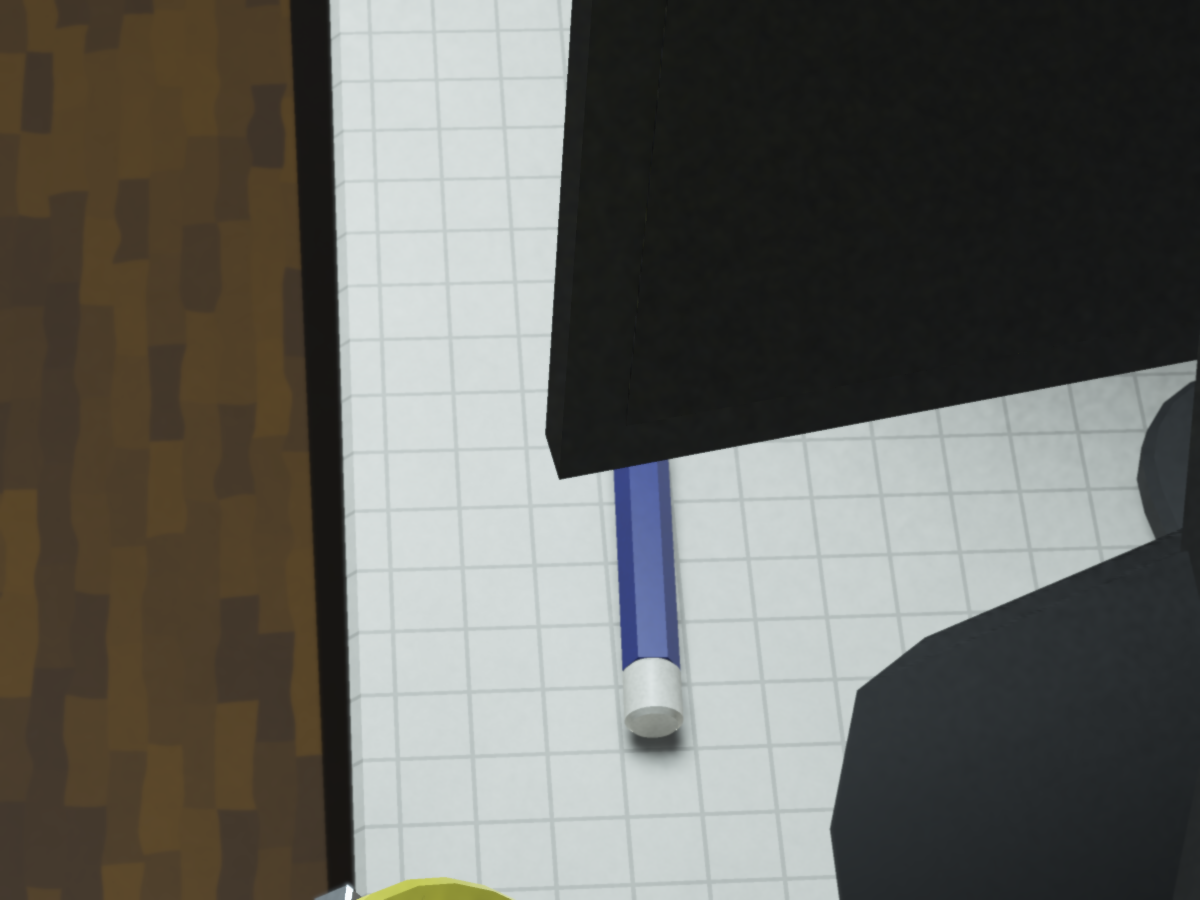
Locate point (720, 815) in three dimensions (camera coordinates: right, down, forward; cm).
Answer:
(2.2, 6.7, 58.8)

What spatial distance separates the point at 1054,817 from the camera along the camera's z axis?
10.17 inches

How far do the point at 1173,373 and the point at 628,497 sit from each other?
0.120m

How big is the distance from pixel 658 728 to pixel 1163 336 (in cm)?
16.6

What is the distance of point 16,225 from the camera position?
184.4 centimetres

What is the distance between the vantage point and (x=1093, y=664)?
0.266 metres

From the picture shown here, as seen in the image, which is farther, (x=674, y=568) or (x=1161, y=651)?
(x=674, y=568)

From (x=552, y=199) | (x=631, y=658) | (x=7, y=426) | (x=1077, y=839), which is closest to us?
(x=1077, y=839)

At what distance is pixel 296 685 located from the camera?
66.06 inches

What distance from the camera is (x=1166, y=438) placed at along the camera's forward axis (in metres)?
0.630

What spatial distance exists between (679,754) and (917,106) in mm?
221

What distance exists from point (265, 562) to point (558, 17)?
3.435 feet

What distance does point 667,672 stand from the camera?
0.593 m

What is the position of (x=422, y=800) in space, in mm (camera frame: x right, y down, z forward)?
(-33, 64, 587)

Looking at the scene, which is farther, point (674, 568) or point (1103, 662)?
point (674, 568)

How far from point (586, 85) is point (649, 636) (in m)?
0.231

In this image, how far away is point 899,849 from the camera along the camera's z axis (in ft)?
0.874

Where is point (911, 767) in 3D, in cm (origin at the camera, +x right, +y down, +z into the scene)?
(2.6, 2.7, 27.1)

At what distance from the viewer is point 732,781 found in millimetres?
592

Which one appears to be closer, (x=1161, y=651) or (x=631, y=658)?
(x=1161, y=651)

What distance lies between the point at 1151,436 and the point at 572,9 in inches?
11.02

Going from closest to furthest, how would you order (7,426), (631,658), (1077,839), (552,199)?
(1077,839) → (631,658) → (552,199) → (7,426)

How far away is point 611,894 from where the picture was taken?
1.895 ft
